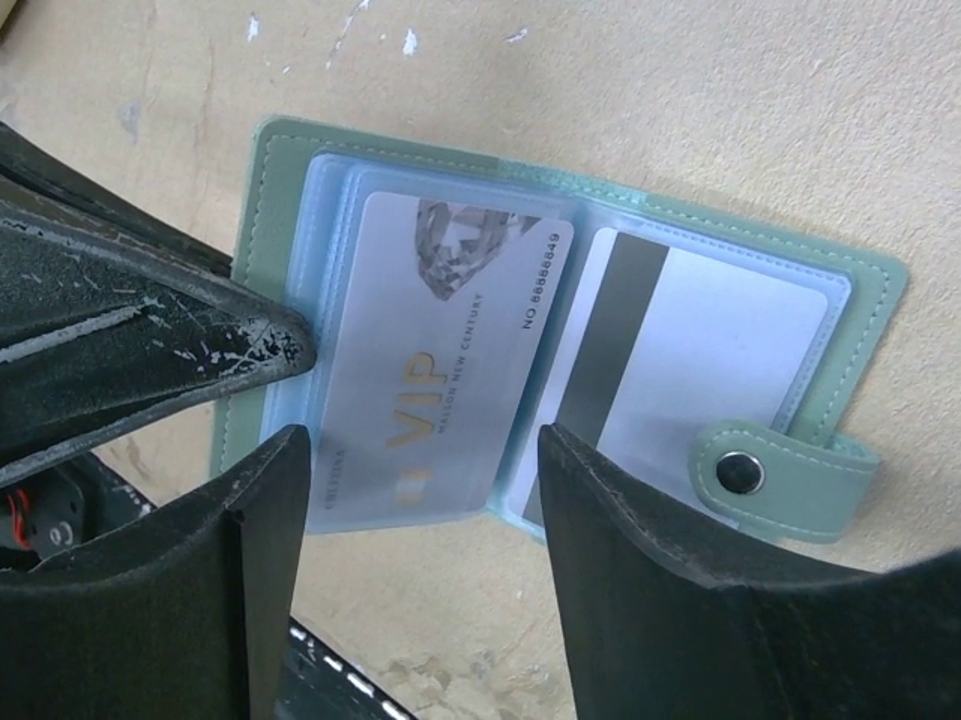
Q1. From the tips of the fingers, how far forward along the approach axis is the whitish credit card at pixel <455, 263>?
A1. 1.1 inches

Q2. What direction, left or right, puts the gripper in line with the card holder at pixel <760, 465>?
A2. Right

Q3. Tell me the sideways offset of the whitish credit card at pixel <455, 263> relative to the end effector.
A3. Right: 0.3 inches

